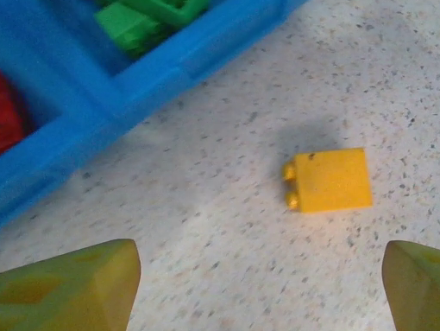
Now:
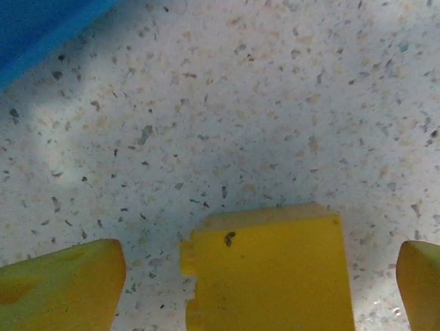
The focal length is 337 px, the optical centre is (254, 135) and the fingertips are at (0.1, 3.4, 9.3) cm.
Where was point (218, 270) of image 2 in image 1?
[306, 171]
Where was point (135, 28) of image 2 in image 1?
[247, 60]
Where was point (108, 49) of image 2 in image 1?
[233, 71]
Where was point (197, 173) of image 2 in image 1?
[281, 138]
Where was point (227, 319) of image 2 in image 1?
[311, 194]
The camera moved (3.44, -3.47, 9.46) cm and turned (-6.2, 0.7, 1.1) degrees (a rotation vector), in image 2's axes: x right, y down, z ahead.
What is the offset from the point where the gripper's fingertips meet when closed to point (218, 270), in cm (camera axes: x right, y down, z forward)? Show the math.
In image 1: (306, 171)
Lens distortion: small
Corrected for the turn = (306, 171) rotated by (6.2, -0.7, -1.1) degrees = (302, 133)
Parallax in y = 133 - 270 = -137 px
Pixels from centre = 133 - 135 = -2 px
Depth = (focal length · move down - pixels from centre · move ahead) / parallax = (337 · (-3.47) - (-2) · 9.46) / (-137) = (-1169.39 - (-18.92)) / (-137) = -1150.47 / (-137) = 8.4 cm
Right of the camera = (x - centre x) · depth / focal length = (218 - 254) · 8.4 / 337 = -0.9 cm
Down from the camera = (y - centre y) · depth / focal length = (270 - 135) · 8.4 / 337 = 3.4 cm
Offset = (right, down, depth) - fingertips = (-0.9, 3.4, 8.4) - (0.1, 3.4, 9.3) = (-1.0, 0.0, -0.9) cm
Between the fingers? yes
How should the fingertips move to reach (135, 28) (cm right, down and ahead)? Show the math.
In image 1: (247, 60)
Lens distortion: small
Corrected for the turn = (247, 60) rotated by (6.2, -0.7, -1.1) degrees = (241, 21)
Parallax in x = 241 - 135 = 106 px
Pixels from centre = 241 - 254 = -13 px
Depth = (focal length · move right - pixels from centre · move ahead) / parallax = (337 · 3.44 - (-13) · 9.46) / 106 = (1159.28 - (-122.98)) / 106 = 1282.26 / 106 = 12.1 cm
Right of the camera = (x - centre x) · depth / focal length = (135 - 254) · 12.1 / 337 = -4.3 cm
Down from the camera = (y - centre y) · depth / focal length = (28 - 135) · 12.1 / 337 = -3.8 cm
Offset = (right, down, depth) - fingertips = (-4.3, -3.8, 12.1) - (0.1, 3.4, 9.3) = (-4.4, -7.2, 2.8) cm
Between the fingers? no
